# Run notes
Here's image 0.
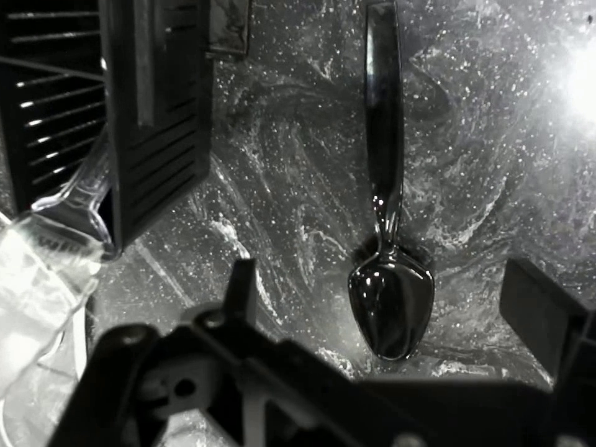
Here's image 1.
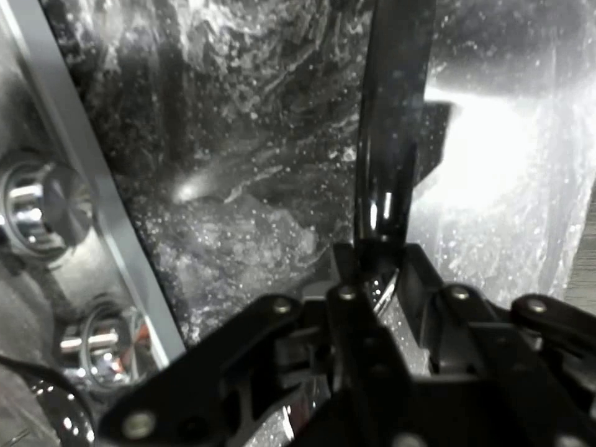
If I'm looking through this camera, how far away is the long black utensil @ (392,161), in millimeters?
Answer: ~149 mm
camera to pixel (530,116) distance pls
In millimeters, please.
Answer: ~180 mm
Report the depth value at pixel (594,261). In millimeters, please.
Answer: ~1435 mm
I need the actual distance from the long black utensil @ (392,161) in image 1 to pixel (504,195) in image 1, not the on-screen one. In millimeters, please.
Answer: ~74 mm
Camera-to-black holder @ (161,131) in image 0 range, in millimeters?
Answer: ~235 mm
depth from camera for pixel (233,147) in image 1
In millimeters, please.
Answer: ~190 mm
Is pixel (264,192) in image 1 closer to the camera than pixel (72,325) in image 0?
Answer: yep
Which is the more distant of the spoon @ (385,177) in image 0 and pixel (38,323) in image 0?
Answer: the spoon @ (385,177) in image 0
